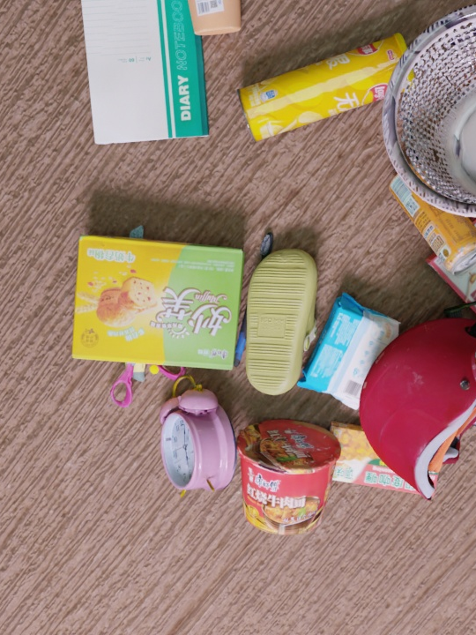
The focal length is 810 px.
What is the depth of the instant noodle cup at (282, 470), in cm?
107.0
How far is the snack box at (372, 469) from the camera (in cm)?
110.9
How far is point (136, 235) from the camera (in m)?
1.075
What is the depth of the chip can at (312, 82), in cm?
100.6
